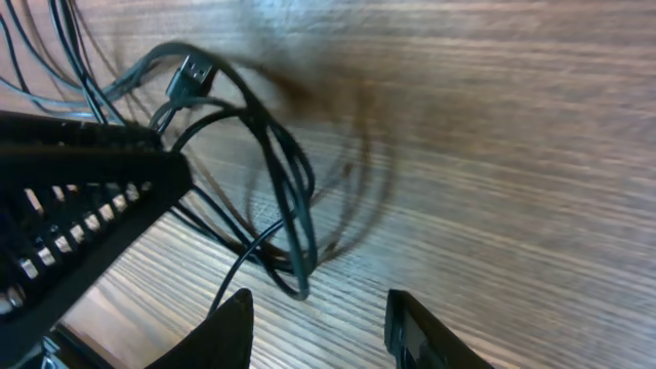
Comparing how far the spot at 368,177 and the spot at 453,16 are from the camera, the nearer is the spot at 453,16.
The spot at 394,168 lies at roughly 13.5 centimetres from the camera.
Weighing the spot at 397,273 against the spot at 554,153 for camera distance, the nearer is the spot at 554,153.
